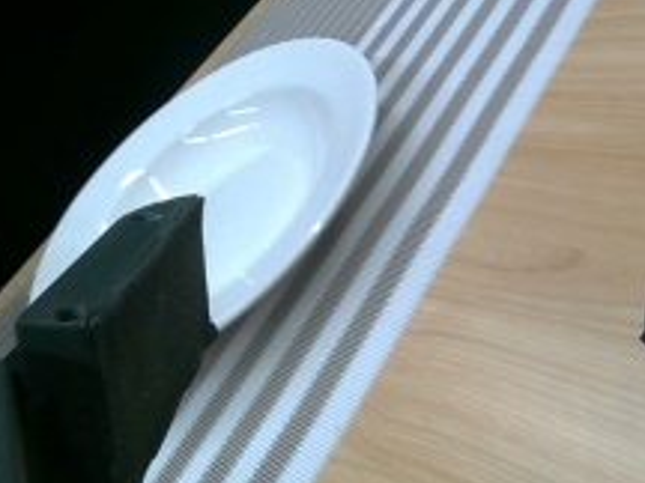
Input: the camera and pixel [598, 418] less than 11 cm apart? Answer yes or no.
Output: No.
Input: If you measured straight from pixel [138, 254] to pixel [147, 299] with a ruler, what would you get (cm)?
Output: 0.6 cm or so.
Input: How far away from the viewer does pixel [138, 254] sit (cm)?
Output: I'd estimate 8.2 cm.
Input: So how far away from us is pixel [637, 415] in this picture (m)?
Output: Approximately 0.179 m.
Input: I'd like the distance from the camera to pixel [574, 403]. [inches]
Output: Roughly 7.5 in from the viewpoint.
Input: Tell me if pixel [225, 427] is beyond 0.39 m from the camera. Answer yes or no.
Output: No.
